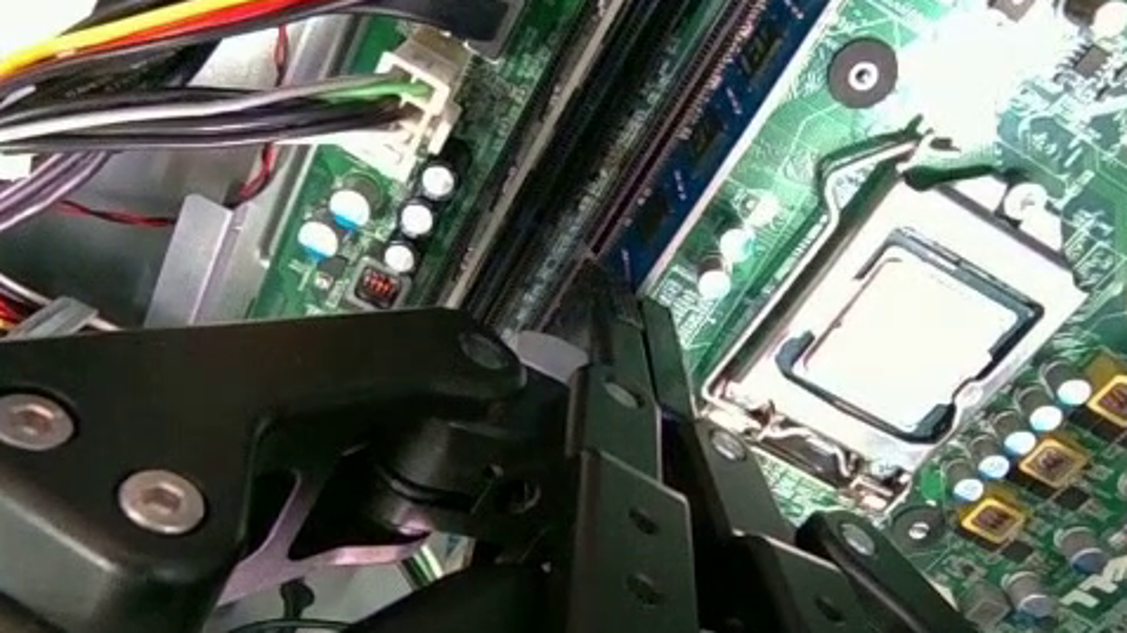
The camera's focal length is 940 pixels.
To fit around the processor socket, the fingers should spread 6.1 cm.
